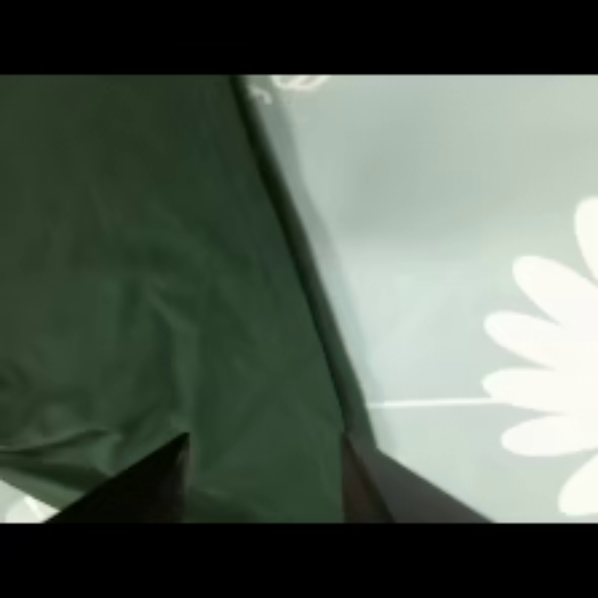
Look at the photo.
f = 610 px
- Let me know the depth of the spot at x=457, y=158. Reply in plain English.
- The depth of the spot at x=457, y=158 is 7.1 inches.
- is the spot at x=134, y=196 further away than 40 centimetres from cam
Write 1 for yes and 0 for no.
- 0
